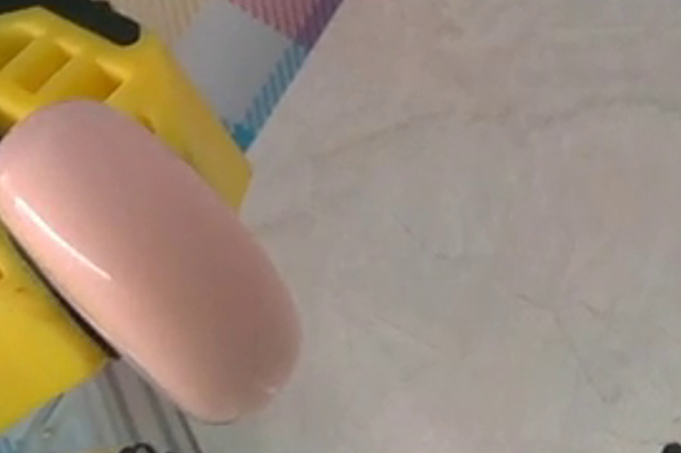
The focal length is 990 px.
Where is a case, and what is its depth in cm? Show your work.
Pixel: (141, 252)
Opposite edges: (17, 123), (280, 386)
Apparent span = √((280 − 17)² + (386 − 123)²) = 372 px
True span ≈ 4.8 cm
Depth = focal length × true span / apparent span = 990 × 4.8 / 372 = 12.8 cm
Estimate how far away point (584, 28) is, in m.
0.572
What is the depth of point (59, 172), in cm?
12.2
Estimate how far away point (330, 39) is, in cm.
78.2
